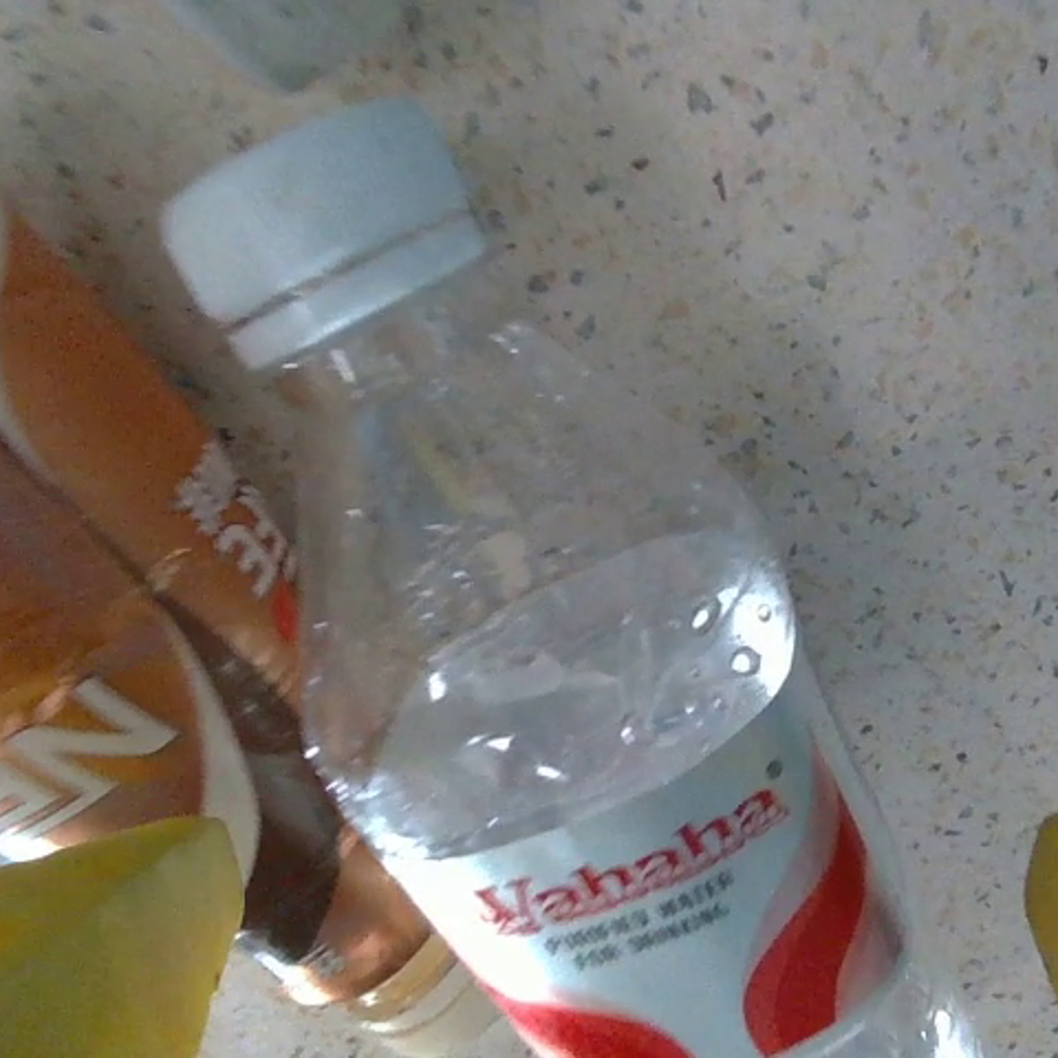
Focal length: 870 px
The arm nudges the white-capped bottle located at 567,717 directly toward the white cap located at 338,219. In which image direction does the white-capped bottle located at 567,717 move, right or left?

left

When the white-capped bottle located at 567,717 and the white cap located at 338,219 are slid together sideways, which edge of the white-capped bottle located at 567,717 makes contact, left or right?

left

